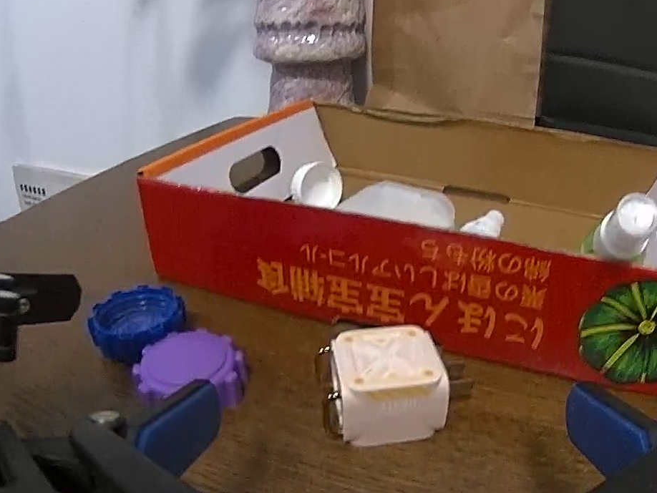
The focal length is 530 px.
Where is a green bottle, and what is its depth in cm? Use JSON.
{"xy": [623, 230], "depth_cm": 19.6}
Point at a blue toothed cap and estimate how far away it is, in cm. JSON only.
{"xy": [137, 313], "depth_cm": 26.6}
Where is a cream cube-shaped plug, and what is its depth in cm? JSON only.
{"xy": [387, 384], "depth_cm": 20.2}
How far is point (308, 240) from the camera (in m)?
0.265
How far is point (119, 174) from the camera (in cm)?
51.4
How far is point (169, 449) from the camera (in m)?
0.100
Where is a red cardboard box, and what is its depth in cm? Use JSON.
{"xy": [437, 288], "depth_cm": 25.3}
